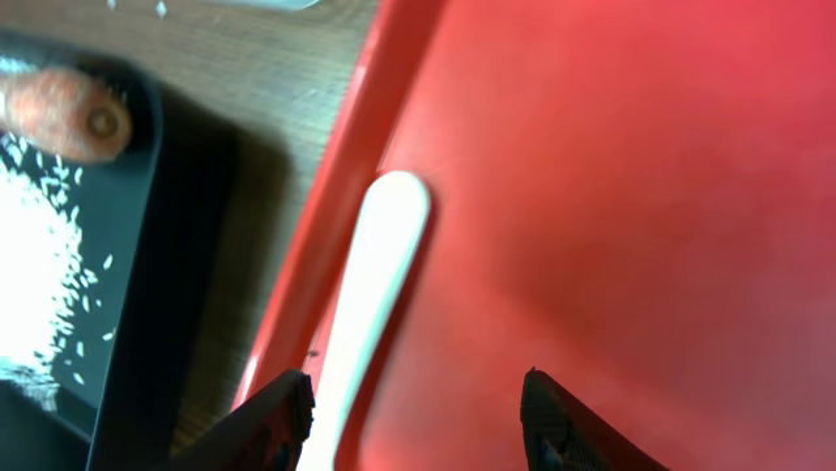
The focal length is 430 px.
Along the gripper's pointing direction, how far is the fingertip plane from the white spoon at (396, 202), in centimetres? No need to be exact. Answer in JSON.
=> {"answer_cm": 6}
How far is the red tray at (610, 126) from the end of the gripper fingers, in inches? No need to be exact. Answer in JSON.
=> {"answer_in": 4}
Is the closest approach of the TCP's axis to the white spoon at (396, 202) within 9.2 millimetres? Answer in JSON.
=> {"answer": false}
